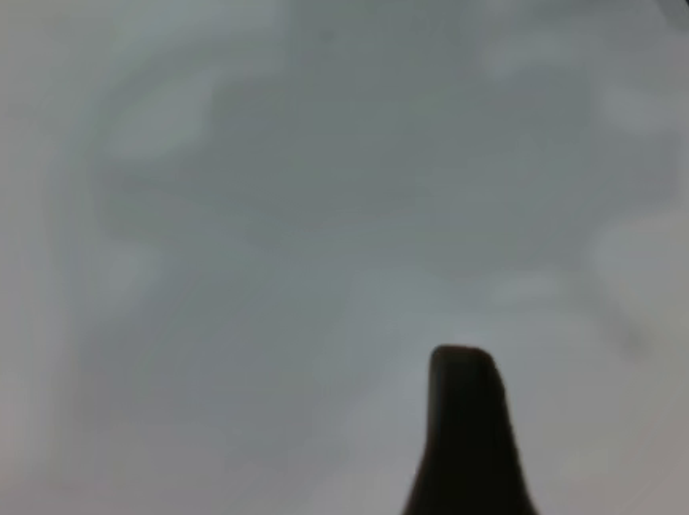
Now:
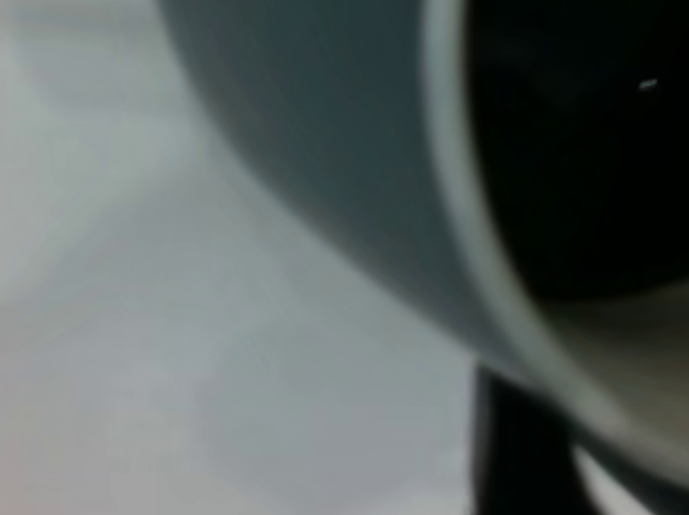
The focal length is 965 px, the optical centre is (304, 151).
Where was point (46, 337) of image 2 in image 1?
[365, 157]
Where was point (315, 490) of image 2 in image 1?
[581, 238]
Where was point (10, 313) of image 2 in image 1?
[338, 144]
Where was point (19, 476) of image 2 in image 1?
[370, 259]
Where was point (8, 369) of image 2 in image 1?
[346, 184]
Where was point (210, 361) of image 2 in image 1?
[478, 153]
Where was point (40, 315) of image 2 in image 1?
[357, 142]
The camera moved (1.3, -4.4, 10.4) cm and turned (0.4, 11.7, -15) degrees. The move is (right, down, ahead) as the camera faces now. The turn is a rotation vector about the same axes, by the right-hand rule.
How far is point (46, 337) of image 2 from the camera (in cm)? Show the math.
Same point in image 1: (365, 157)
Lens distortion: small
Without the rotation = (365, 157) rotated by (-0.4, -11.7, 15) degrees = (165, 154)
Disparity in y = 154 - 337 = -183 px
Pixels from centre = 154 - 151 = 3 px
Depth = (focal length × move down - pixels from centre × move ahead) / disparity = (965 × (-4.4) - 3 × 10.4) / (-183) = (-4246 - 31.2) / (-183) = -4277.2 / (-183) = 23.4 cm
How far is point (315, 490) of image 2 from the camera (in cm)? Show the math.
Same point in image 1: (581, 238)
Lens distortion: small
Without the rotation = (581, 238) rotated by (-0.4, -11.7, 15) degrees = (348, 283)
Disparity in y = 283 - 490 = -207 px
Pixels from centre = 283 - 151 = 132 px
Depth = (focal length × move down - pixels from centre × move ahead) / disparity = (965 × (-4.4) - 132 × 10.4) / (-207) = (-4246 - 1372.8) / (-207) = -5618.8 / (-207) = 27.1 cm
